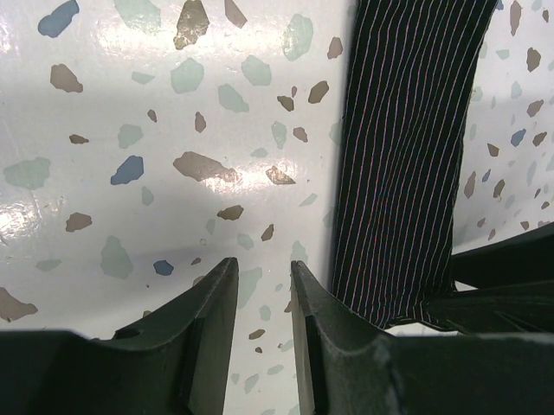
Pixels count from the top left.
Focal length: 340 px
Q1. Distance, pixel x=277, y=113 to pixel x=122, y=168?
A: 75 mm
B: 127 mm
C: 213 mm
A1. A

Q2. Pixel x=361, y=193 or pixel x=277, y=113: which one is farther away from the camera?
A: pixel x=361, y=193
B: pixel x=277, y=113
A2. A

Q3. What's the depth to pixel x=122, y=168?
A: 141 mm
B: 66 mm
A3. A

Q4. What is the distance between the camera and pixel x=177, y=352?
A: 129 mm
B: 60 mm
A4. B

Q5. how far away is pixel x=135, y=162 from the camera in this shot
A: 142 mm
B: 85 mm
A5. A

